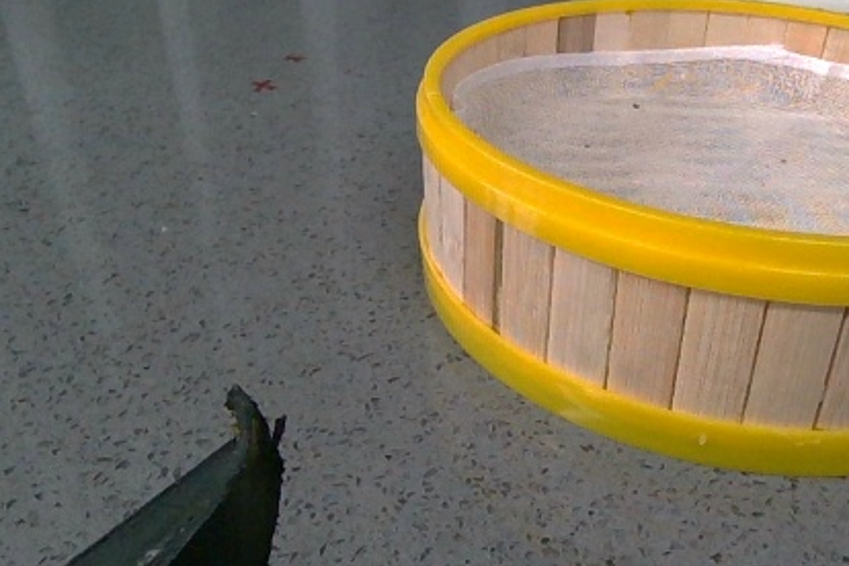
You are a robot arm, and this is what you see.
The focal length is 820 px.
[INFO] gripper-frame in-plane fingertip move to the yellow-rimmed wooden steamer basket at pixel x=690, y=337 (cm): 2.6 right, 3.8 down
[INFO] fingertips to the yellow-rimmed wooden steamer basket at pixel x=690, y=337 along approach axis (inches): 3.3
